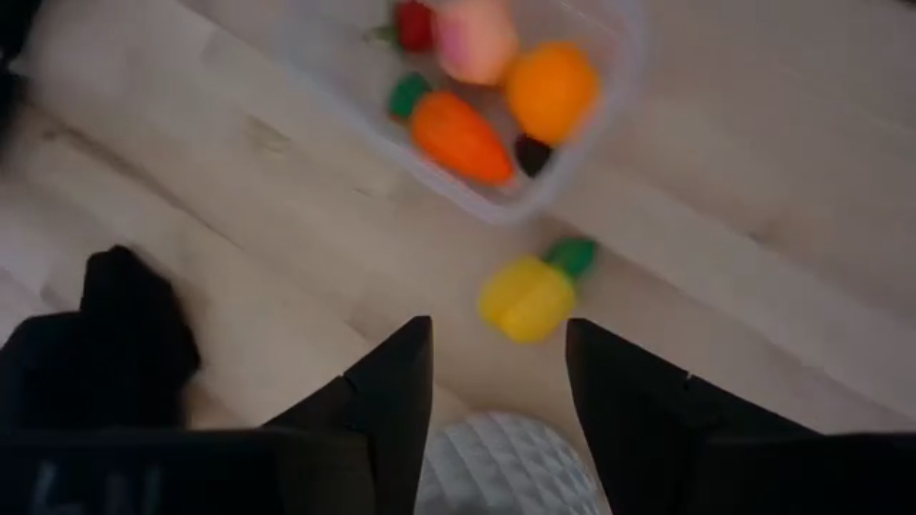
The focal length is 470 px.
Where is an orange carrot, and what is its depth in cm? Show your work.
Location: (458, 136)
Edge pixels: (416, 109), (515, 175)
Span in pixels = sqrt((515 - 416)^2 + (175 - 109)^2) = 119 px
Real span ≈ 7.1 cm
Distance = focal length * real span / span in pixels = 470 * 7.1 / 119 = 28.0 cm
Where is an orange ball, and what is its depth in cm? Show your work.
Location: (551, 89)
Edge pixels: (529, 50), (578, 131)
Span in pixels = sqrt((578 - 529)^2 + (131 - 50)^2) = 95 px
Real span ≈ 5.1 cm
Distance = focal length * real span / span in pixels = 470 * 5.1 / 95 = 25.2 cm
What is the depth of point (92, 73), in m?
0.378
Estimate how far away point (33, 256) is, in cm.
38.9
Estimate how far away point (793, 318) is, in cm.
26.4
